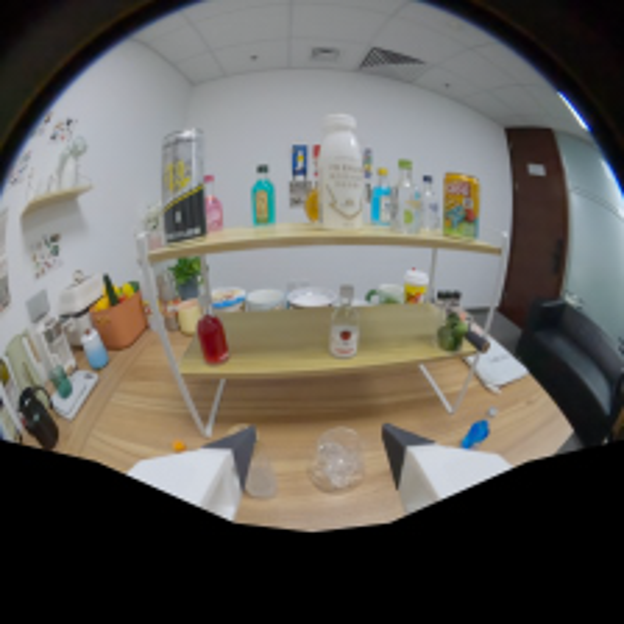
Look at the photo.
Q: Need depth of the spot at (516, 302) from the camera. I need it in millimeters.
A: 2209
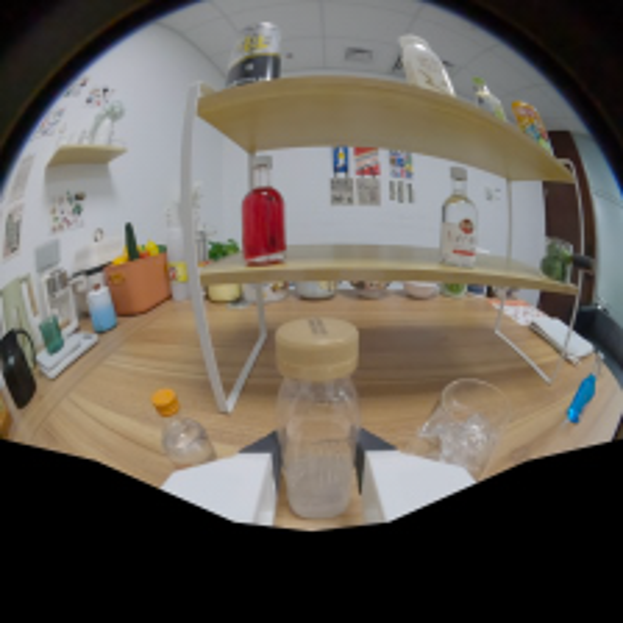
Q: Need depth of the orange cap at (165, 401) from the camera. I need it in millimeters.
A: 127
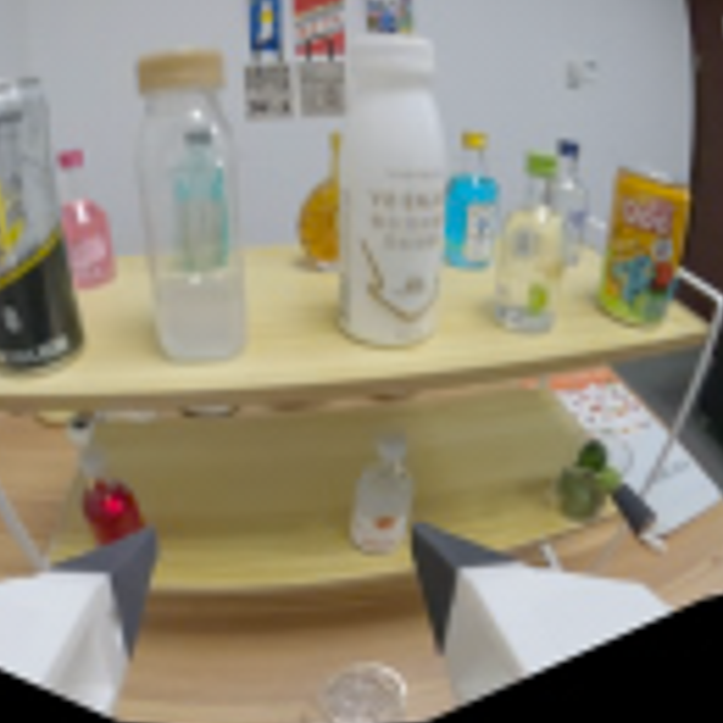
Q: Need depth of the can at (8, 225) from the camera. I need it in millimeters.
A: 164
